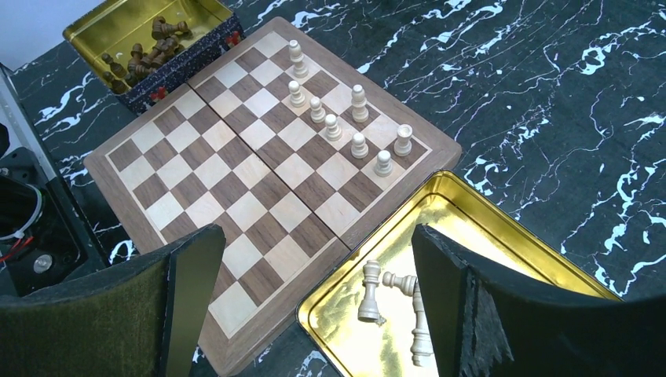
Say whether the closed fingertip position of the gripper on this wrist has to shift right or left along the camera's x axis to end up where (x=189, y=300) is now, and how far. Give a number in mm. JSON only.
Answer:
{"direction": "left", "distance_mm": 41}

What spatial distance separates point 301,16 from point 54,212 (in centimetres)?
38.0

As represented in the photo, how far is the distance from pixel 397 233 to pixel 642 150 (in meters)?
0.245

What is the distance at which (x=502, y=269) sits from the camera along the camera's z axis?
0.093 metres

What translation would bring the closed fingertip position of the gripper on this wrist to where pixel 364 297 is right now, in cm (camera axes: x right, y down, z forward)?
(3.4, 7.0, 13.3)

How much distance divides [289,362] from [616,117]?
0.387 m

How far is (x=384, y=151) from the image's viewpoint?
0.293 meters

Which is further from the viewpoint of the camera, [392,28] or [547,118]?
[392,28]

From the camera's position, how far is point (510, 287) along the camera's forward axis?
0.076 m

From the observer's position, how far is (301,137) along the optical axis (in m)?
0.344

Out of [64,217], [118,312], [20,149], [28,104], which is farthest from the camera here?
[28,104]

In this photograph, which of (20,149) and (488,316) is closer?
(488,316)

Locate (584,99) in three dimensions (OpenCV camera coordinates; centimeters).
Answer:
(25.8, -9.5, 34.7)

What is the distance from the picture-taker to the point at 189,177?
34.2 cm

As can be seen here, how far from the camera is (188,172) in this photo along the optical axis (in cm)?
34.6

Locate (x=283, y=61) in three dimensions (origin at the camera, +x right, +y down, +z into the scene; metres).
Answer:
(-0.058, -0.150, 0.392)

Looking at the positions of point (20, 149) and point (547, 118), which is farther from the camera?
point (20, 149)

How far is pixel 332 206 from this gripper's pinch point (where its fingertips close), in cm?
15.9

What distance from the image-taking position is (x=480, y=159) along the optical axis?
33.5 cm

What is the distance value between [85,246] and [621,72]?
597 millimetres

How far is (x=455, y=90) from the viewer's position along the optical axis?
1.224 ft

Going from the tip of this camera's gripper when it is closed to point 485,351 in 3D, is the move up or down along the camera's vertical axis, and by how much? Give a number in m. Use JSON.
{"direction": "down", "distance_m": 0.020}

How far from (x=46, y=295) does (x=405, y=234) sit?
0.881 feet

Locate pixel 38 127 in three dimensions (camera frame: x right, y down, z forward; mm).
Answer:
(-386, -84, 440)

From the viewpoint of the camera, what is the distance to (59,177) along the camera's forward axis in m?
0.406

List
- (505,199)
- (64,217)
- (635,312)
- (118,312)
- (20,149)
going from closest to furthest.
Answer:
(635,312) < (118,312) < (505,199) < (64,217) < (20,149)

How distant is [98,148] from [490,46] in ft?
1.510
